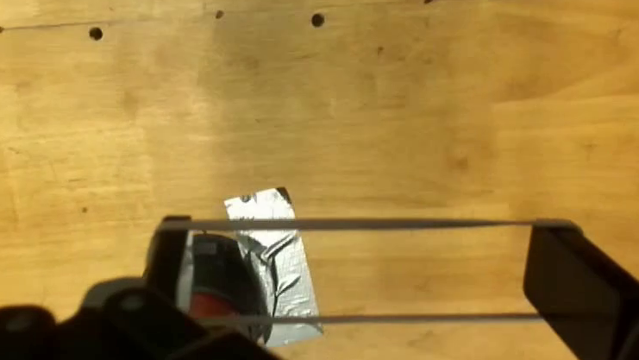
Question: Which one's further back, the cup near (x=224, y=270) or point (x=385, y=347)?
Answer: point (x=385, y=347)

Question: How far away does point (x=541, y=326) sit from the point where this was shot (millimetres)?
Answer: 528 millimetres

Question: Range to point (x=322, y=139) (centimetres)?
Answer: 46.9 centimetres

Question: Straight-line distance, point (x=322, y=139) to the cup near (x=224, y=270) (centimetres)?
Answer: 11.9 centimetres

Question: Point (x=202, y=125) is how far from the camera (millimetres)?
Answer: 458 millimetres

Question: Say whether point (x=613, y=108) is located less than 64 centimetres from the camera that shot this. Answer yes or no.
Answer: yes

